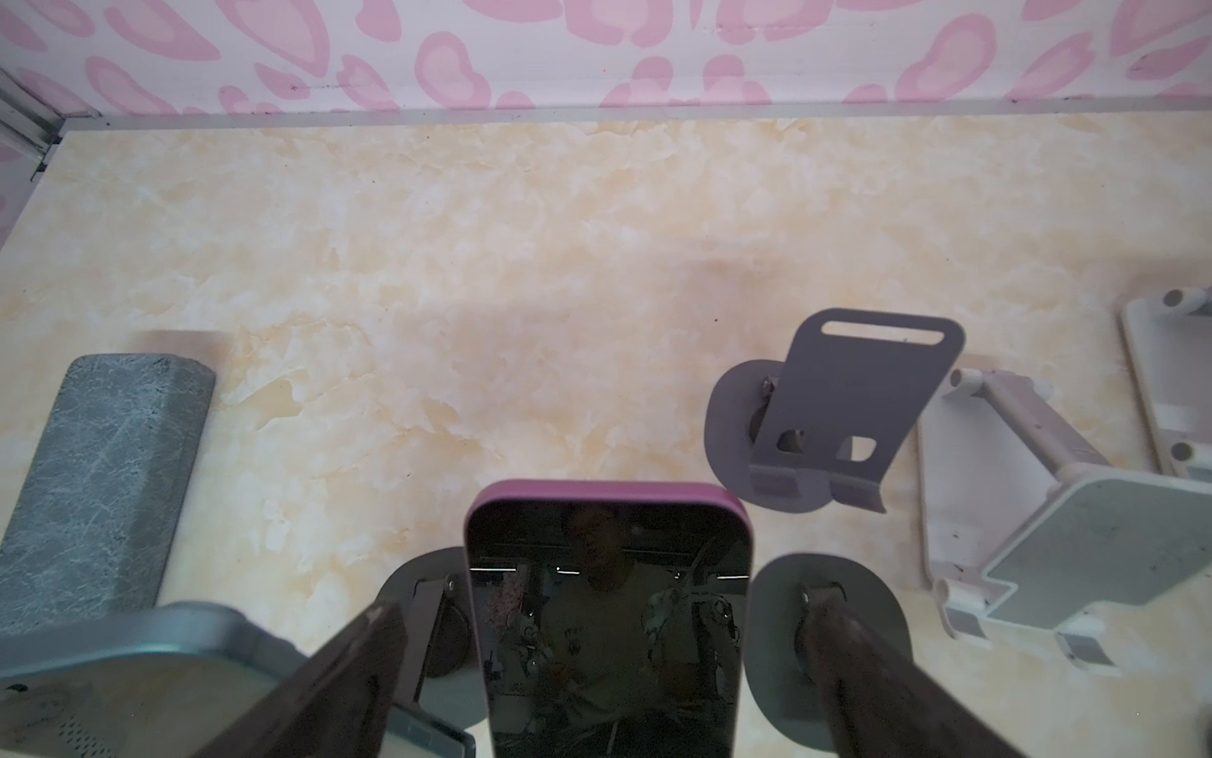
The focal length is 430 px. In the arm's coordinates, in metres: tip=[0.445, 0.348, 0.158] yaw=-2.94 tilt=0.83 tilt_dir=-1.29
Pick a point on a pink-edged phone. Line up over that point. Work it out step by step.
Pink-edged phone: pixel (608, 570)
Going straight down, the gripper lands at: (602, 615)
Gap right in the image ≈ 0.002 m
Gap up in the image ≈ 0.011 m
Image right, in the arm's axes = (cos(yaw), sin(yaw)) = (cos(-2.94), sin(-2.94)) = (-0.980, -0.200)
Image up, in the arm's axes = (-sin(yaw), cos(yaw)) = (0.200, -0.980)
Move = gap right × image right + gap up × image up = 0.002 × (-0.980, -0.200) + 0.011 × (0.200, -0.980) = (0.000, -0.011) m
Goal = tip + move = (0.445, 0.348) + (0.000, -0.011) = (0.445, 0.337) m
Length of the move = √(0.000² + (-0.011)²) = 0.011 m
Lined up already (within 0.02 m)? 0.011 < 0.02, so yes
